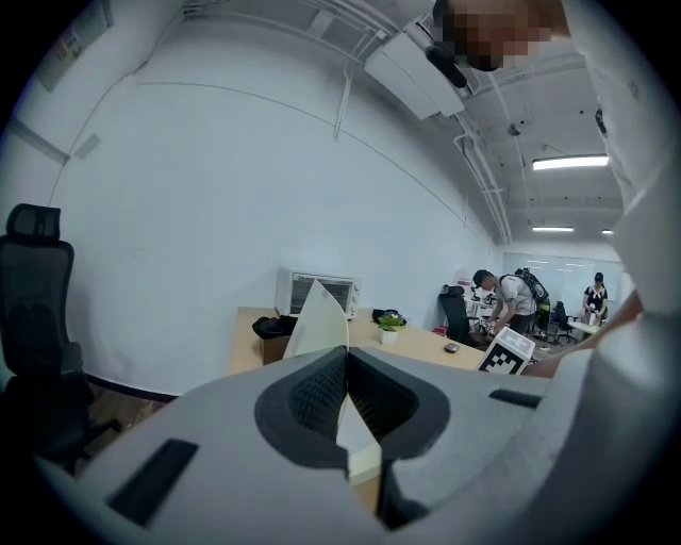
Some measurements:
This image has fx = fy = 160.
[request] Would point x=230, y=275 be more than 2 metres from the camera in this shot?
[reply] Nope.
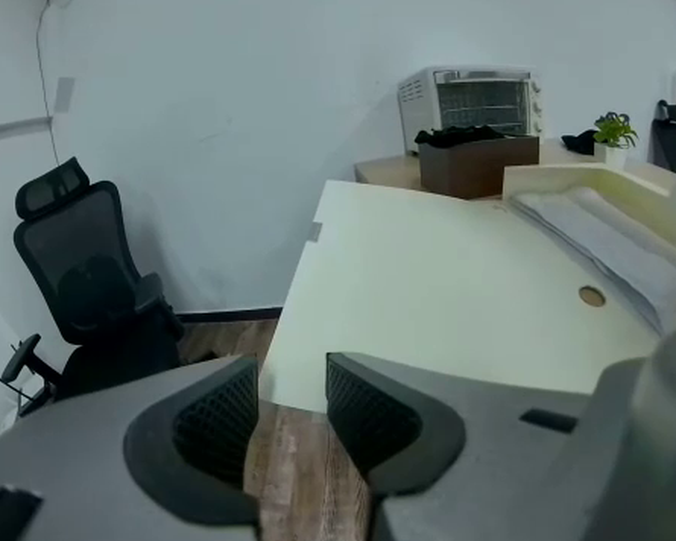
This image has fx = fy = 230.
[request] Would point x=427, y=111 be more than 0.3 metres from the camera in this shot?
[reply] Yep.
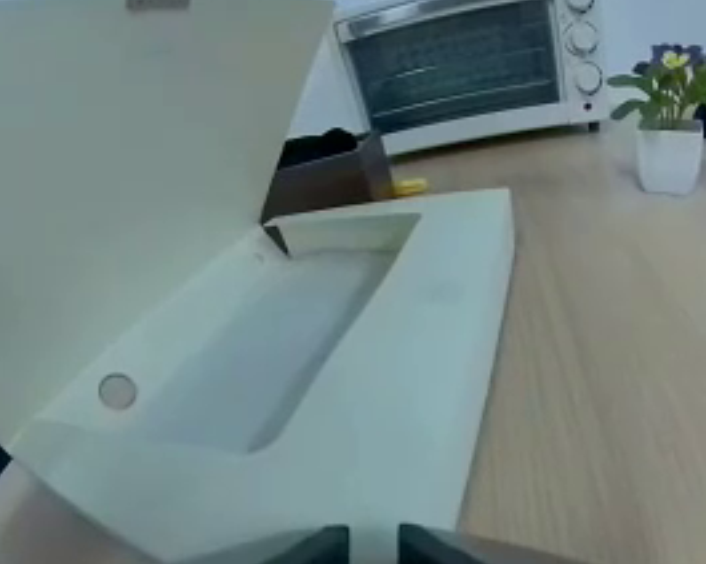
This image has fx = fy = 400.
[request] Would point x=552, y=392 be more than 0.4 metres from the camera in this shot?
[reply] Nope.
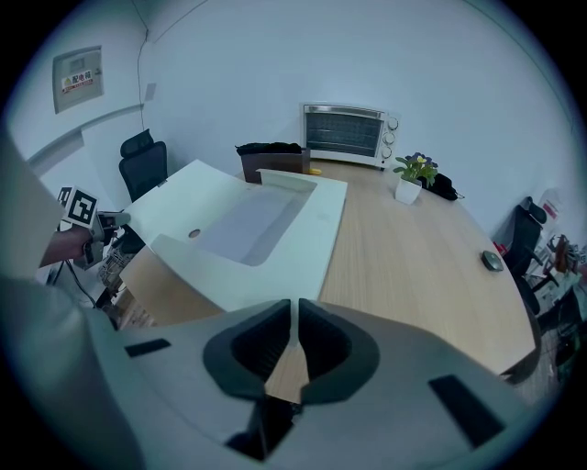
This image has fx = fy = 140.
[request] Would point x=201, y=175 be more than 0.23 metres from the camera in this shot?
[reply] Yep.
